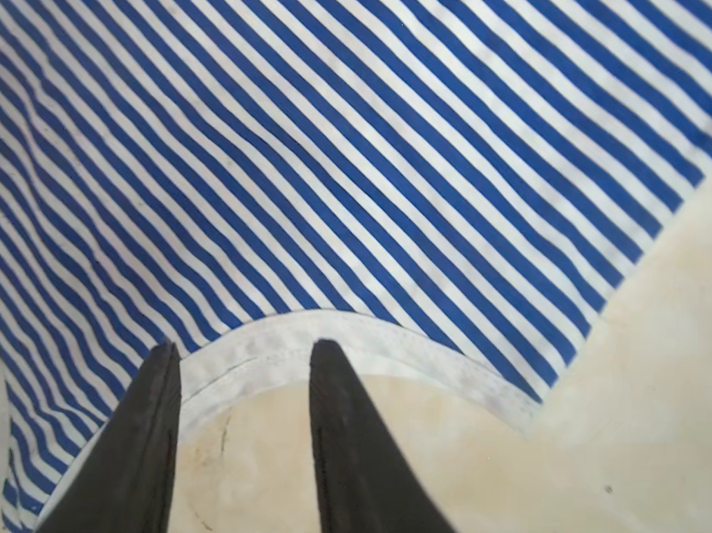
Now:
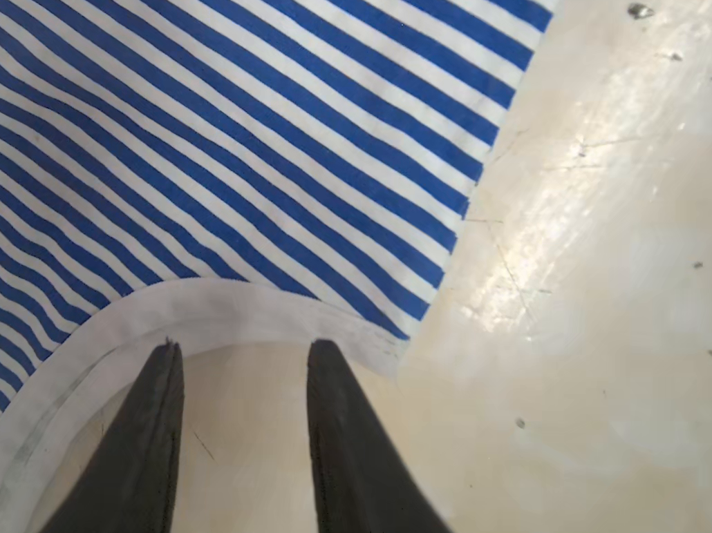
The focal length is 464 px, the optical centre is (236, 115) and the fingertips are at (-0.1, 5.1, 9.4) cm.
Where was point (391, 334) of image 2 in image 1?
[528, 396]
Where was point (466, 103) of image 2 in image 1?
[622, 228]
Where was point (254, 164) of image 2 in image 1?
[428, 232]
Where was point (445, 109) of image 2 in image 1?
[603, 228]
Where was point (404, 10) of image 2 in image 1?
[585, 143]
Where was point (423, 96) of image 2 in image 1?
[588, 213]
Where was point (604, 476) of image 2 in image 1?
out of view
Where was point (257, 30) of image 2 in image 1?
[457, 126]
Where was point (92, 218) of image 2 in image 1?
[266, 242]
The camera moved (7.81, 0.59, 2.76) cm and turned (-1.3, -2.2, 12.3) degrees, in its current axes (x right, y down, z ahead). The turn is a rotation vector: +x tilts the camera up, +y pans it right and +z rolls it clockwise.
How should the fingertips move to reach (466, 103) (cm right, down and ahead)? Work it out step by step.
Same point in image 1: (622, 228)
Lens distortion: small
Without the rotation = (622, 228) rotated by (1.3, 2.2, -12.3) degrees = (667, 131)
Shift in x = 667 − 466 = 201 px
Pixels from centre = 667 − 236 = 431 px
Depth = (focal length × move right − pixels from centre × move ahead) / shift = (464 × 7.81 − 431 × 2.76) / 201 = (3623.84 − 1189.56) / 201 = 2434.28 / 201 = 12.1 cm
Right of the camera = (x − centre x) × depth / focal length = (466 − 236) × 12.1 / 464 = 6.0 cm
Down from the camera = (y − centre y) × depth / focal length = (103 − 115) × 12.1 / 464 = -0.3 cm
From the fingertips = (right, down, depth) − fingertips = (6.0, -0.3, 12.1) − (-0.1, 5.1, 9.4) = (6.1, -5.4, 2.7) cm
Would closing now pinch that exact spot? no
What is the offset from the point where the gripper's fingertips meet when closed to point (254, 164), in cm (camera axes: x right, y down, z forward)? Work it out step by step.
Same point in image 1: (428, 232)
Lens distortion: small
Without the rotation = (428, 232) rotated by (1.3, 2.2, -12.3) degrees = (468, 177)
Shift in x = 468 − 254 = 214 px
Pixels from centre = 468 − 236 = 232 px
Depth = (focal length × move right − pixels from centre × move ahead) / shift = (464 × 7.81 − 232 × 2.76) / 214 = (3623.84 − 640.32) / 214 = 2983.52 / 214 = 13.9 cm
Right of the camera = (x − centre x) × depth / focal length = (254 − 236) × 13.9 / 464 = 0.5 cm
Down from the camera = (y − centre y) × depth / focal length = (164 − 115) × 13.9 / 464 = 1.5 cm
From the fingertips = (right, down, depth) − fingertips = (0.5, 1.5, 13.9) − (-0.1, 5.1, 9.4) = (0.6, -3.6, 4.5) cm
Would closing now pinch that exact spot? no
